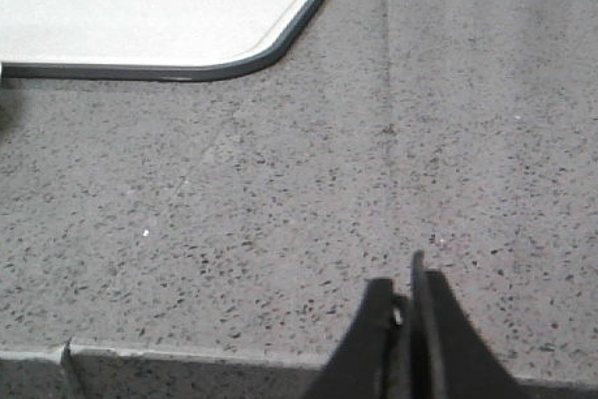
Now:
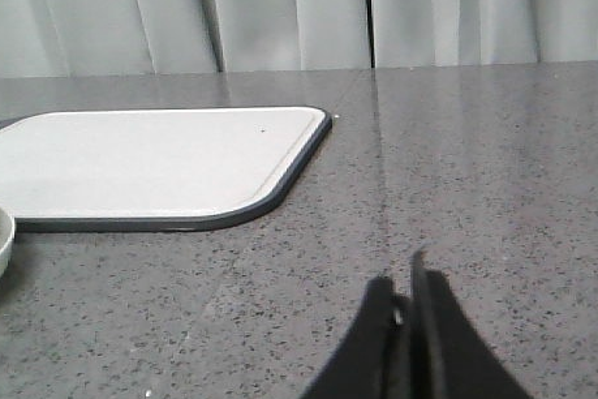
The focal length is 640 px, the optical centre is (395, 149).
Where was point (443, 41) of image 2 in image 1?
out of view
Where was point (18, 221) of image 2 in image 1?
[6, 65]
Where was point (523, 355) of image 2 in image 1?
[533, 208]
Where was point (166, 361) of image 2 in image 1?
[163, 204]
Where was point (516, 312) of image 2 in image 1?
[528, 168]
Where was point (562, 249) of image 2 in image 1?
[578, 110]
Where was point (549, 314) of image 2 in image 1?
[562, 171]
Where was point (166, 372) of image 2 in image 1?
[163, 214]
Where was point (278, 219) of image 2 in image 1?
[279, 73]
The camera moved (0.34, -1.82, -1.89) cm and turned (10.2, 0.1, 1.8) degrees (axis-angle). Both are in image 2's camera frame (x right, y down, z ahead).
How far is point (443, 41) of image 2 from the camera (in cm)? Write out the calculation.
Match in image 1: out of view, so can't triangulate
Depth ≈ 76.9 cm
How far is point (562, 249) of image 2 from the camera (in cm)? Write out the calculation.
Match in image 1: (578, 110)
Lens distortion: small
Without the rotation = (578, 110) rotated by (-10.2, -0.1, -1.8) degrees = (578, 219)
Disparity in y = 219 - 249 = -30 px
Pixels from centre = 219 - 149 = 70 px
Depth = (focal length × move down - pixels from centre × move ahead) / disparity = (640 × (-1.82) - 70 × (-1.89)) / (-30) = (-1164.8 - (-132.3)) / (-30) = -1032.5 / (-30) = 34.4 cm
